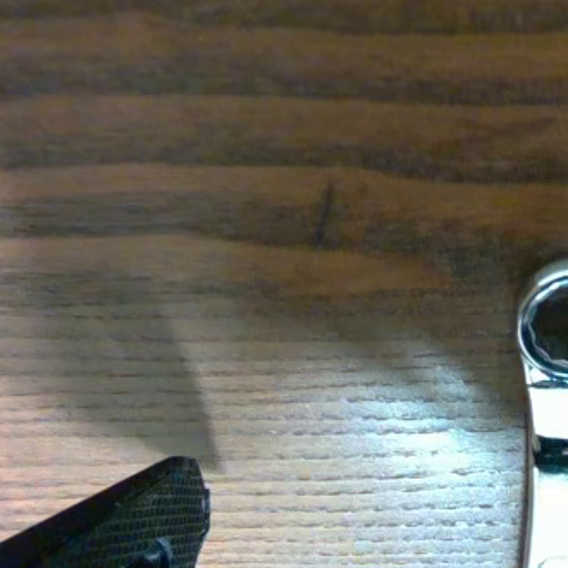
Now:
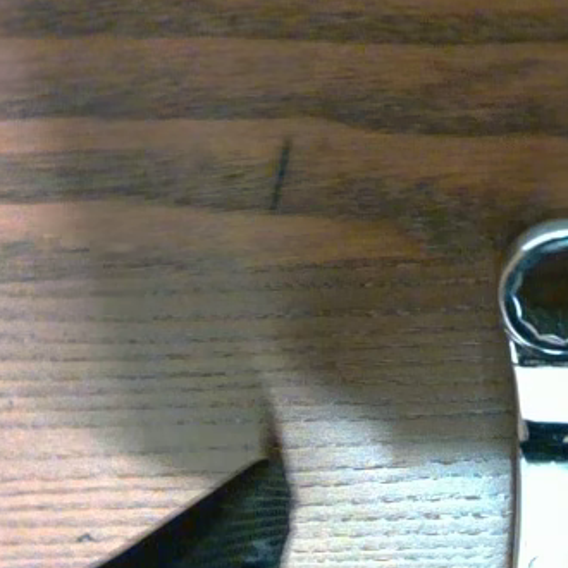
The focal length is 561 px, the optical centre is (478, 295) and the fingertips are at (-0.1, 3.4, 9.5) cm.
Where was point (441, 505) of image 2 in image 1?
[457, 512]
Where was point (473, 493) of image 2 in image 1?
[486, 501]
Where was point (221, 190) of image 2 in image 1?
[271, 227]
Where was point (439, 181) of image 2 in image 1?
[464, 222]
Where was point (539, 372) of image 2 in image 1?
[551, 393]
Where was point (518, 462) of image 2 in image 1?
[531, 473]
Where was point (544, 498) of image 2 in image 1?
[552, 507]
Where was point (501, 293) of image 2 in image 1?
[518, 321]
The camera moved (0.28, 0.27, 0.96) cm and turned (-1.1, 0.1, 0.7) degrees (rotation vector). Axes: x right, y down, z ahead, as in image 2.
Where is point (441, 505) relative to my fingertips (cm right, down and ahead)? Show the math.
Match in image 1: (457, 512)
Lens distortion: small
With the camera's turn undone = (457, 512) rotated by (1.1, -0.1, -0.7) degrees = (459, 500)
Disparity in x = 459 - 441 = 18 px
Pixels from centre = 459 - 478 = -19 px
Depth = (focal length · move right - pixels from centre · move ahead) / disparity = (561 · 0.28 - (-19) · 0.96) / 18 = (157.08 - (-18.24)) / 18 = 175.32 / 18 = 9.7 cm
Right of the camera = (x - centre x) · depth / focal length = (441 - 478) · 9.7 / 561 = -0.6 cm
Down from the camera = (y - centre y) · depth / focal length = (505 - 295) · 9.7 / 561 = 3.6 cm
From the fingertips = (right, down, depth) - fingertips = (-0.6, 3.6, 9.7) - (-0.1, 3.4, 9.5) = (-0.5, 0.2, 0.2) cm
Between the fingers? yes
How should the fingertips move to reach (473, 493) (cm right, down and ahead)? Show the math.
Match in image 1: (486, 501)
Lens distortion: small
With the camera's turn undone = (486, 501) rotated by (1.1, -0.1, -0.7) degrees = (487, 489)
Disparity in x = 487 - 473 = 14 px
Pixels from centre = 487 - 478 = 9 px
Depth = (focal length · move right - pixels from centre · move ahead) / disparity = (561 · 0.28 - 9 · 0.96) / 14 = (157.08 - 8.64) / 14 = 148.44 / 14 = 10.6 cm
Right of the camera = (x - centre x) · depth / focal length = (473 - 478) · 10.6 / 561 = -0.1 cm
Down from the camera = (y - centre y) · depth / focal length = (493 - 295) · 10.6 / 561 = 3.7 cm
From the fingertips = (right, down, depth) - fingertips = (-0.1, 3.7, 10.6) - (-0.1, 3.4, 9.5) = (0.0, 0.3, 1.1) cm
Between the fingers? maybe
